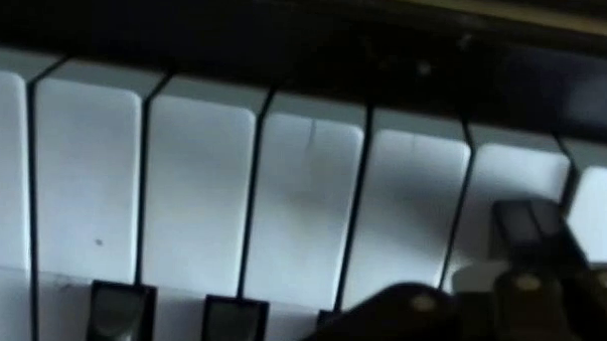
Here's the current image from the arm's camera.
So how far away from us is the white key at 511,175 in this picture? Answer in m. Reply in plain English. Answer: 0.160m, roughly.
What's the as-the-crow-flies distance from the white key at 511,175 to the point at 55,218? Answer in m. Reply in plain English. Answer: It comes to 0.104m.
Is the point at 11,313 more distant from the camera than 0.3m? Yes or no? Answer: No
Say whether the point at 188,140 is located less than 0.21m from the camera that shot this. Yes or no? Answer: Yes
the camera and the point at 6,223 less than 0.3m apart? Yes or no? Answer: Yes
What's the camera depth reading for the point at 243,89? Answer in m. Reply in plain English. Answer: It's about 0.172m away.
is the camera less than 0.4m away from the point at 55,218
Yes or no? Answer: Yes
